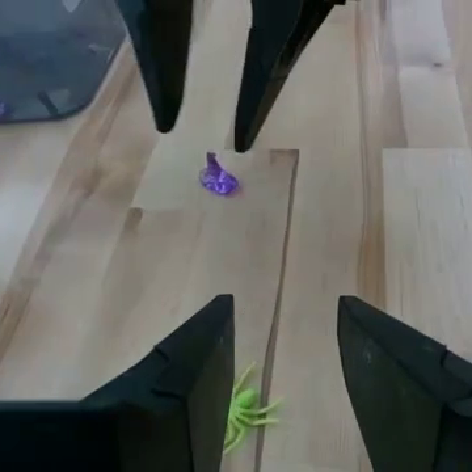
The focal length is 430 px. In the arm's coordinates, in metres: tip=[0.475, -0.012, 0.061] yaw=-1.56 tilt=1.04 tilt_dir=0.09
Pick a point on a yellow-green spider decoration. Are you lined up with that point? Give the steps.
Yellow-green spider decoration: pixel (247, 414)
Where the gripper would land if lowered vertically: (300, 396)
Gap right in the picture ≈ -0.020 m
Gap up in the picture ≈ -0.006 m
Picture right, in the arm's axes = (cos(yaw), sin(yaw)) = (cos(-1.56), sin(-1.56)) = (0.011, -1.000)
Picture up, in the arm's axes = (-sin(yaw), cos(yaw)) = (1.000, 0.011)
Move = gap right * picture right + gap up * picture up = -0.020 * (0.011, -1.000) + (-0.006) * (1.000, 0.011) = (-0.006, 0.020) m
New position = tip + move = (0.475, -0.012) + (-0.006, 0.020) = (0.469, 0.008) m
Distance to move = sqrt((-0.006)^2 + 0.020^2) = 0.021 m
Lined up (within 0.02 m)? 0.021 >= 0.02, so no
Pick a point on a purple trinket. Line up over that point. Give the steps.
Purple trinket: pixel (220, 182)
Where the gripper would land if lowered vertically: (300, 396)
Gap right in the picture ≈ -0.033 m
Gap up in the picture ≈ 0.111 m
Picture right, in the arm's axes = (cos(yaw), sin(yaw)) = (cos(-1.56), sin(-1.56)) = (0.011, -1.000)
Picture up, in the arm's axes = (-sin(yaw), cos(yaw)) = (1.000, 0.011)
Move = gap right * picture right + gap up * picture up = -0.033 * (0.011, -1.000) + 0.111 * (1.000, 0.011) = (0.111, 0.034) m
New position = tip + move = (0.475, -0.012) + (0.111, 0.034) = (0.586, 0.022) m
Distance to move = sqrt(0.111^2 + 0.034^2) = 0.116 m
Lined up before the move (within 0.02 m)? 0.116 >= 0.02, so no
